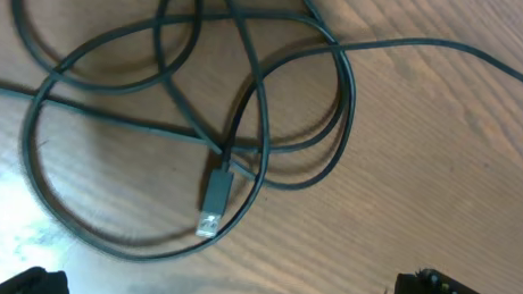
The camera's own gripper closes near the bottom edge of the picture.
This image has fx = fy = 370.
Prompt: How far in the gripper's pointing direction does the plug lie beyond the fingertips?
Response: 12.8 centimeters or so.

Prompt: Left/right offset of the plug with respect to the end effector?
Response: It's 0.7 centimeters left.

